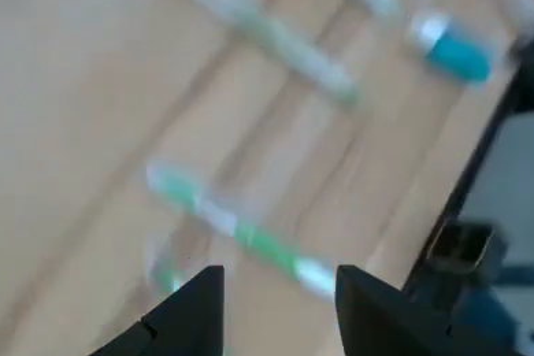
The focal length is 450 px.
Query: What's the straight-line gap from fingertip to the green toothbrush at x=241, y=232?
Result: 0.177 meters
